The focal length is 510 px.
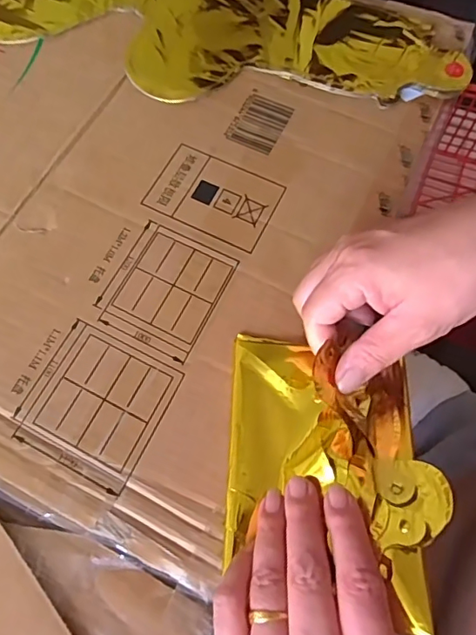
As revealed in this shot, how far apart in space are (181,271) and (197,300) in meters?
0.02

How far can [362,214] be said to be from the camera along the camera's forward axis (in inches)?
14.97

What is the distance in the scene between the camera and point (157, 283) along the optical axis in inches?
13.52

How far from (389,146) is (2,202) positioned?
0.999ft

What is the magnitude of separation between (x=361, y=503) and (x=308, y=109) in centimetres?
30.6

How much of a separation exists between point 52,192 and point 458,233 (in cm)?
27.0

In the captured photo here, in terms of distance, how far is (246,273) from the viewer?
353 millimetres

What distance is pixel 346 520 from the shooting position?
0.816ft

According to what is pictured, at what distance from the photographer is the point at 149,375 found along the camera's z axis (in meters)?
0.32

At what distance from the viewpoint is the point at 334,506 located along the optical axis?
256 mm

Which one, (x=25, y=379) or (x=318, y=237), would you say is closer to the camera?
(x=25, y=379)

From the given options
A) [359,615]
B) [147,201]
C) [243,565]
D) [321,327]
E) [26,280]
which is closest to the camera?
[359,615]

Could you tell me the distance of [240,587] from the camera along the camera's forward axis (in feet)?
0.81

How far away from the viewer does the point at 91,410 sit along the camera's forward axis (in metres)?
0.31

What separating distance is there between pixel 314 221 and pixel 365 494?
0.19 m

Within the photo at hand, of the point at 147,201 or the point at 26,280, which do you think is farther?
the point at 147,201

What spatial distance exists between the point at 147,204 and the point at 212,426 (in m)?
0.17

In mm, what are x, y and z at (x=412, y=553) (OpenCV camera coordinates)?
(78, 107, 246)

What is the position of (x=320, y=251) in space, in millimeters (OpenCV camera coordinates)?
(57, -48, 367)

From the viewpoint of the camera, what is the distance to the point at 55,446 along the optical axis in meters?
0.30

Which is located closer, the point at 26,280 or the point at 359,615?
the point at 359,615

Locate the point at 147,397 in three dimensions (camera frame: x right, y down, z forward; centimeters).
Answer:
(-5.7, 4.9, 31.4)

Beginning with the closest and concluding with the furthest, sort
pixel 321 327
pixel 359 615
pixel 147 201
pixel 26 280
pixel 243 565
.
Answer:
pixel 359 615, pixel 243 565, pixel 321 327, pixel 26 280, pixel 147 201
